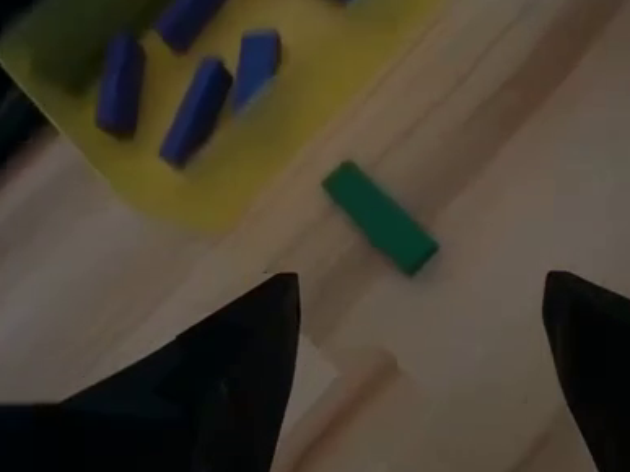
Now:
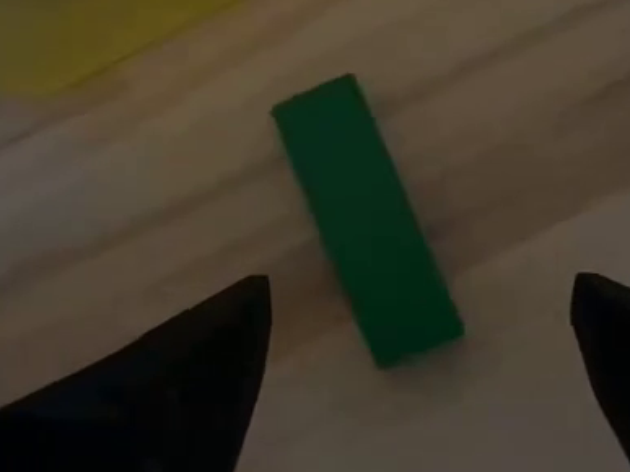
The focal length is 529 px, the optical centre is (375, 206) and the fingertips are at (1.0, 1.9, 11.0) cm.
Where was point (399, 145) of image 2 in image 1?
[383, 182]
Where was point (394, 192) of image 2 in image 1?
[385, 197]
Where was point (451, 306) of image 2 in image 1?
[427, 236]
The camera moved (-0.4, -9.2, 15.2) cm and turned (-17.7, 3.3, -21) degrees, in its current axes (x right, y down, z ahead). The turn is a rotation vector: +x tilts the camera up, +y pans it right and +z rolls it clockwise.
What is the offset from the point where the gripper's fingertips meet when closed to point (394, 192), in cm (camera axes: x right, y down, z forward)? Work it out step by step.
In image 1: (385, 197)
Lens distortion: small
Corrected for the turn = (385, 197) rotated by (17.7, -3.3, 21) degrees = (388, 30)
Disparity in y = 30 − 192 = -162 px
Pixels from centre = 30 − 206 = -176 px
Depth = (focal length × move down − pixels from centre × move ahead) / disparity = (529 × (-9.2) − (-176) × 15.2) / (-162) = (-4866.8 − (-2675.2)) / (-162) = -2191.6 / (-162) = 13.5 cm
Right of the camera = (x − centre x) × depth / focal length = (394 − 375) × 13.5 / 529 = 0.5 cm
Down from the camera = (y − centre y) × depth / focal length = (192 − 206) × 13.5 / 529 = -0.4 cm
From the fingertips = (right, down, depth) − fingertips = (0.5, -0.4, 13.5) − (1.0, 1.9, 11.0) = (-0.5, -2.3, 2.5) cm
Between the fingers? no
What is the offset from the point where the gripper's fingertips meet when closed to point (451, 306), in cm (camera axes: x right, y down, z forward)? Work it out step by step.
In image 1: (427, 236)
Lens distortion: small
Corrected for the turn = (427, 236) rotated by (17.7, -3.3, 21) degrees = (414, 85)
Disparity in y = 85 − 306 = -221 px
Pixels from centre = 85 − 206 = -121 px
Depth = (focal length × move down − pixels from centre × move ahead) / disparity = (529 × (-9.2) − (-121) × 15.2) / (-221) = (-4866.8 − (-1839.2)) / (-221) = -3027.6 / (-221) = 13.7 cm
Right of the camera = (x − centre x) × depth / focal length = (451 − 375) × 13.7 / 529 = 2.0 cm
Down from the camera = (y − centre y) × depth / focal length = (306 − 206) × 13.7 / 529 = 2.6 cm
From the fingertips = (right, down, depth) − fingertips = (2.0, 2.6, 13.7) − (1.0, 1.9, 11.0) = (1.0, 0.7, 2.7) cm
Between the fingers? no
